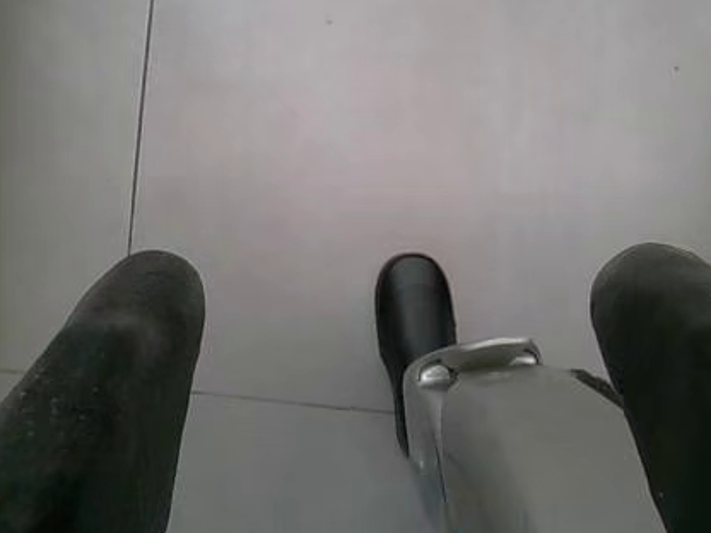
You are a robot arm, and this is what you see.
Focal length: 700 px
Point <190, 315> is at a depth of 9.6 cm.
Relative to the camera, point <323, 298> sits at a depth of 63.7 cm.
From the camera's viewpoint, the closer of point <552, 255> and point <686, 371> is point <686, 371>.
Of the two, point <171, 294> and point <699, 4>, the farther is point <699, 4>.
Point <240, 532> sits 65.7 cm from the camera.
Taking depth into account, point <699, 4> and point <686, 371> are 64.9 cm apart.
